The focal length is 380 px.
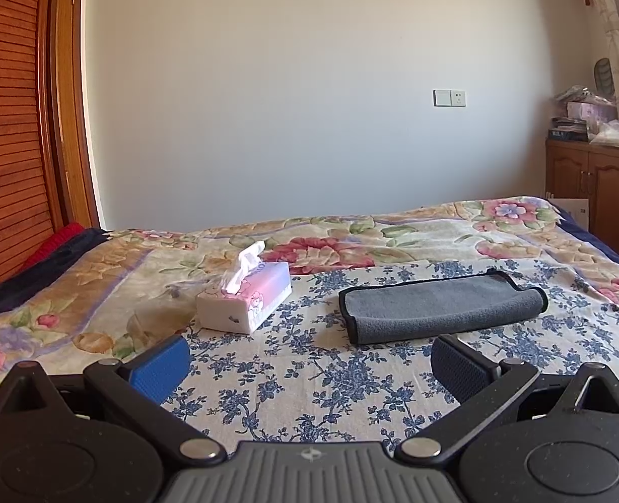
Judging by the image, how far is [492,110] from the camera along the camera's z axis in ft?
5.50

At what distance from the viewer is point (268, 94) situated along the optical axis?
1.70 m

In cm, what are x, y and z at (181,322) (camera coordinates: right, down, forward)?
(-21.5, 12.0, 59.9)

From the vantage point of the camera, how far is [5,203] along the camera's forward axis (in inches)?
26.12

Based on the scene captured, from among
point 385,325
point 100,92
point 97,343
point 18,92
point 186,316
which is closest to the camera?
point 385,325

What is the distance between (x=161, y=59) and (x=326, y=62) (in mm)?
839

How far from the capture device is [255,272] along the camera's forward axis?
59.3 centimetres

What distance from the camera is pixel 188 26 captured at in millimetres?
1576

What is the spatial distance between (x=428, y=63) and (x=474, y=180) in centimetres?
64.4

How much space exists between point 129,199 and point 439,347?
204.8cm

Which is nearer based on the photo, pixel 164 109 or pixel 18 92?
pixel 18 92

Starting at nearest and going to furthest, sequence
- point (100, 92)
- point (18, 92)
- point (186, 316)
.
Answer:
point (186, 316) < point (18, 92) < point (100, 92)

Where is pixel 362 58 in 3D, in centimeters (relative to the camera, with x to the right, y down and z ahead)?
(25.3, -93.0, 163.3)

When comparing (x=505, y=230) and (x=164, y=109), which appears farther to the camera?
(x=164, y=109)

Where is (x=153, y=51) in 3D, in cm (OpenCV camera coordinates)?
(-80.6, -102.6, 161.5)

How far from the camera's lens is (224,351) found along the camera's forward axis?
47.3 centimetres

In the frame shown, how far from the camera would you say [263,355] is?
0.46 m

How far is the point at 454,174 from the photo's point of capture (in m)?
1.79

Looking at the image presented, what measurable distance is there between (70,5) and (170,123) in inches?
38.00

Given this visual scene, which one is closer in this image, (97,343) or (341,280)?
(97,343)

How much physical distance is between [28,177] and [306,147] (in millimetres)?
1283

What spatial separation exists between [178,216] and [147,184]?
0.25 m

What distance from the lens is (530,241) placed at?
84.0 centimetres
